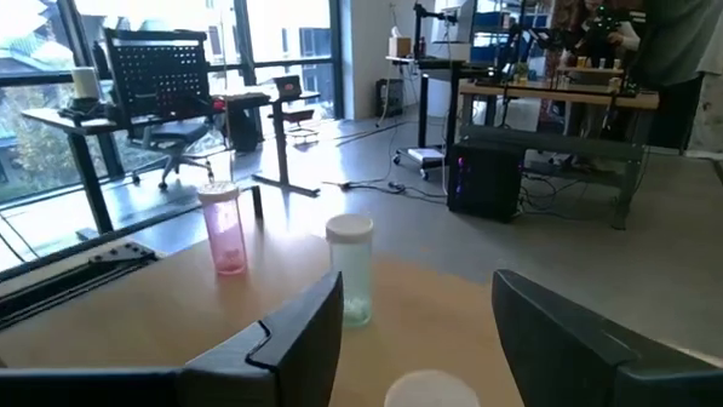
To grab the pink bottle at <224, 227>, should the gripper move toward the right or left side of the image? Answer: Left.
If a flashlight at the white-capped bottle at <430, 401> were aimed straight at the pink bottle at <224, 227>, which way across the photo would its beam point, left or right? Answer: Left.
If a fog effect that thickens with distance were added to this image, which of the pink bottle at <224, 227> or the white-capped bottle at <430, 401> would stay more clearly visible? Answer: The white-capped bottle.
